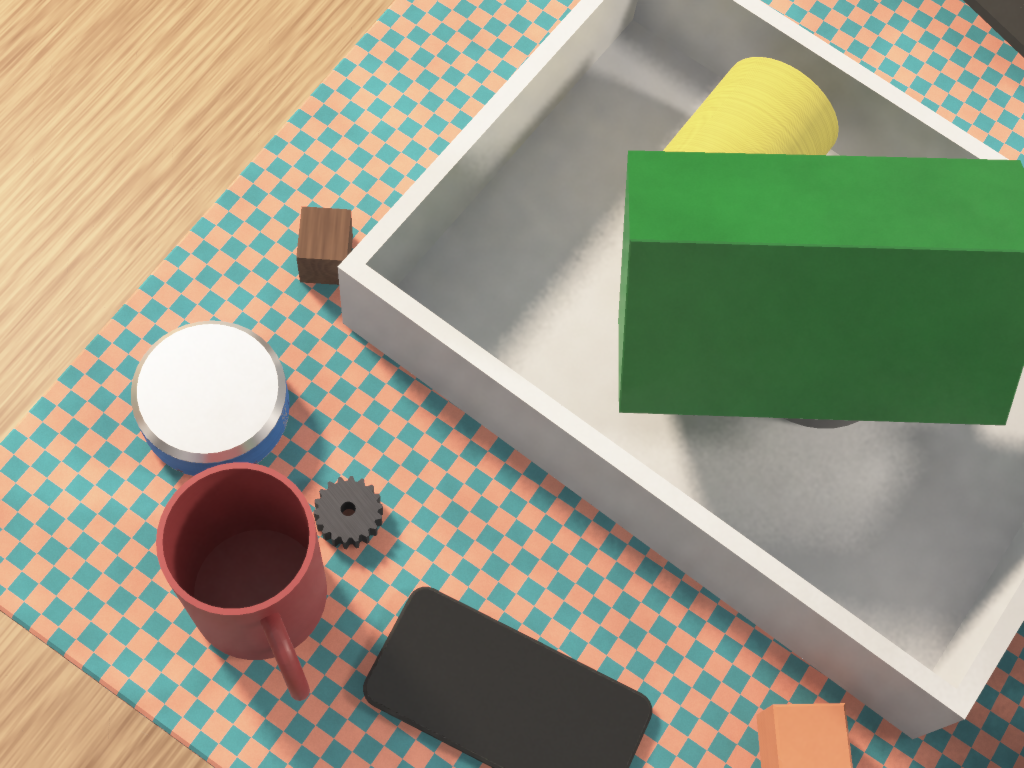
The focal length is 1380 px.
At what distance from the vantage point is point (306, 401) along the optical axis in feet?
2.628

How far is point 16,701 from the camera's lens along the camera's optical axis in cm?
136.5

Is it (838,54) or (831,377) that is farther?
(838,54)

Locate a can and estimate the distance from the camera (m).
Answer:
(210, 397), 0.760 m

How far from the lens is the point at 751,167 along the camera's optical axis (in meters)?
0.705

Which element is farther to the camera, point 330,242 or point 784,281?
point 330,242

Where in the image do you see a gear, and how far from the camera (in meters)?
(343, 501), 0.765 meters

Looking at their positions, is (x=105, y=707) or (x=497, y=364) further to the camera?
(x=105, y=707)

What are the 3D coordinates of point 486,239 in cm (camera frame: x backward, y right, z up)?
(-84.6, -1.6, 8.9)

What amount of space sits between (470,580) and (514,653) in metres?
0.049

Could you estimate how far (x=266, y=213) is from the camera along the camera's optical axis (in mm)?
844

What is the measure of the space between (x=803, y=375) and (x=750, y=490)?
11.5 cm

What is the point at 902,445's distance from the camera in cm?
81.6

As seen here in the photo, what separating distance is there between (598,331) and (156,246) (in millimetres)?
871

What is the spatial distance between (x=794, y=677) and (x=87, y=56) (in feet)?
4.056

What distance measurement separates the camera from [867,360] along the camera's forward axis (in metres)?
0.696

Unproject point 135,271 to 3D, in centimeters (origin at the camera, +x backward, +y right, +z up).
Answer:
(-154.8, -42.3, 12.6)

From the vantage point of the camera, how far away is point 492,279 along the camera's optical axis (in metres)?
0.836

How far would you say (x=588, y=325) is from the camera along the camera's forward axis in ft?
2.722
